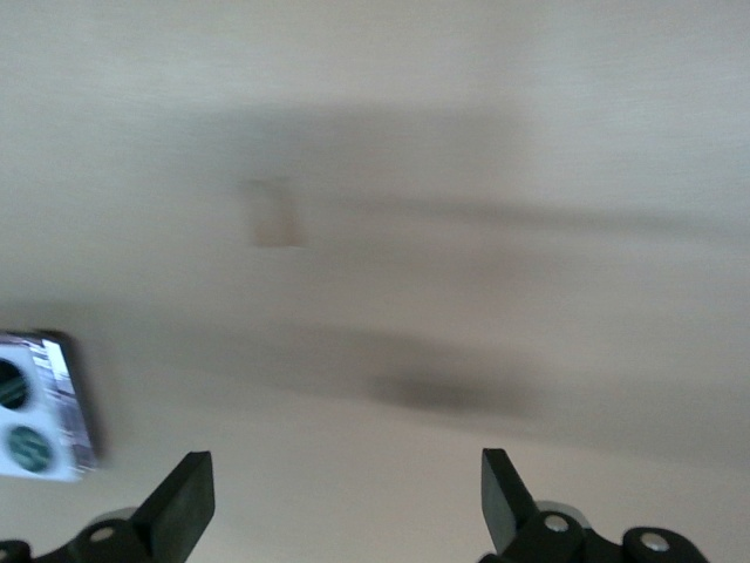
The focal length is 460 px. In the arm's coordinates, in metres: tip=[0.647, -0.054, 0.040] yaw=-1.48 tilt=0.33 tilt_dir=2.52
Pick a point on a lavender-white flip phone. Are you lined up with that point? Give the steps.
Lavender-white flip phone: at (42, 405)
Where the gripper would land: (378, 389)
Offset right in the picture ≈ -0.179 m
Offset up in the picture ≈ -0.020 m
Picture right, in the arm's axes = (cos(yaw), sin(yaw)) = (cos(-1.48), sin(-1.48)) = (0.091, -0.996)
Picture up, in the arm's axes = (-sin(yaw), cos(yaw)) = (0.996, 0.091)
Move = offset right × picture right + offset up × picture up = -0.179 × (0.091, -0.996) + (-0.020) × (0.996, 0.091) = (-0.036, 0.176) m
New position = tip + move = (0.647, -0.054) + (-0.036, 0.176) = (0.611, 0.122) m
Distance to move = √((-0.036)² + 0.176²) = 0.180 m
Lined up (within 0.02 m)? 0.180 ≥ 0.02, so no
